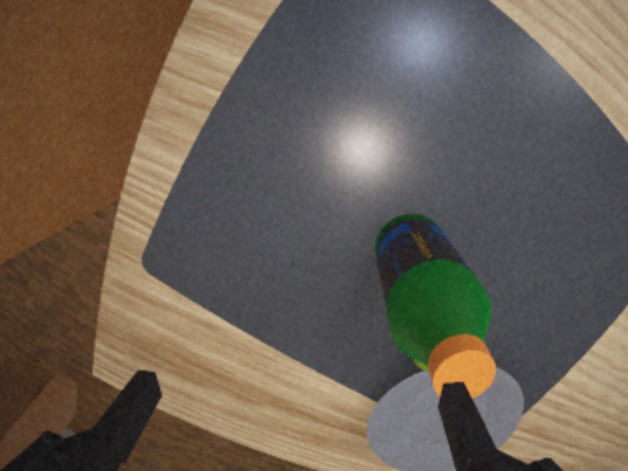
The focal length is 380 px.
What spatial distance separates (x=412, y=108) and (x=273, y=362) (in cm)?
26.4

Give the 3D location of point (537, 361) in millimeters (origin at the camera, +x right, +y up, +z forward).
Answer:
(236, -129, 337)

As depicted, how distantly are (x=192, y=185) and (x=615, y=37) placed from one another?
15.58 inches

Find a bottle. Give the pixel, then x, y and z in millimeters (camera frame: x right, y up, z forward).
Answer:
[435, 303], at (60, -33, 180)

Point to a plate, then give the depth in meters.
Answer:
(418, 425), 0.369 meters

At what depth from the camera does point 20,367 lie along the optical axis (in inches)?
52.06

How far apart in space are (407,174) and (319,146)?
72 millimetres

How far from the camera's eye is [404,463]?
0.37m

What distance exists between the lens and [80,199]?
0.67 m

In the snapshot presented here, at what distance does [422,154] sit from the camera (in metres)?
0.28

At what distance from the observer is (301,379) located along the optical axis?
0.36 m

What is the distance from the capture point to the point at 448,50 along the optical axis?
0.26 m

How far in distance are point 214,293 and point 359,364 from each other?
15.4 centimetres

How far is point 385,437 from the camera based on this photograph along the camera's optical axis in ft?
1.20

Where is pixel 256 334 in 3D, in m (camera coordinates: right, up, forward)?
(-0.055, -0.093, 0.349)

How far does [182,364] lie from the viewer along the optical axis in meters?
0.37
